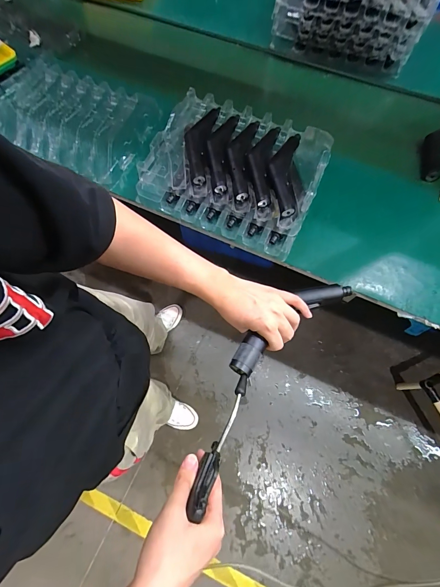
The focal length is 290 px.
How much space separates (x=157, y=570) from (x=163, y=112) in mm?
868

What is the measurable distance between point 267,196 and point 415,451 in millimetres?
1157

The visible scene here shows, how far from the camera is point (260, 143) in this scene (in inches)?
27.09

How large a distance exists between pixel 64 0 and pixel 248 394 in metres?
1.502

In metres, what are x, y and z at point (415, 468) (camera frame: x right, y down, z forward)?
(0.740, 0.661, 1.103)

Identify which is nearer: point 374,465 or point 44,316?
point 44,316

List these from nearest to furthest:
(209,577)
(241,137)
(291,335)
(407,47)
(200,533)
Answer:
(200,533)
(291,335)
(241,137)
(407,47)
(209,577)

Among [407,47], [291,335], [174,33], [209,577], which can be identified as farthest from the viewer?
[209,577]

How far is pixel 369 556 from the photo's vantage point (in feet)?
3.290

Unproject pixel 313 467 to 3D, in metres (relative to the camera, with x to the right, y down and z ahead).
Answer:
(0.356, 0.666, 1.115)

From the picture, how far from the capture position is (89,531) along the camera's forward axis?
1.081m

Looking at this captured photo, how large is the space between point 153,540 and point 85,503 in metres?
1.084

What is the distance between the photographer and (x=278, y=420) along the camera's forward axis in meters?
1.183

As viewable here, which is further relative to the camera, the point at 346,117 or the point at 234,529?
the point at 234,529

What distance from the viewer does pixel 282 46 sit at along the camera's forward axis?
2.851ft

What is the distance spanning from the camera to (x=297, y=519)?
1.057m

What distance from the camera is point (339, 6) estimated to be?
2.504 feet

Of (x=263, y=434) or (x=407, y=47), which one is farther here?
(x=263, y=434)

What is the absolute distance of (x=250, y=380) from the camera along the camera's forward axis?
1232 mm

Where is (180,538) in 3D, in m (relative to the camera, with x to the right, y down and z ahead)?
(-0.038, 0.232, 0.277)

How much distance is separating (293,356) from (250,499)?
56.1 centimetres

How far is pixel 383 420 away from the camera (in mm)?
1162

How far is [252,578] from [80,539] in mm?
628
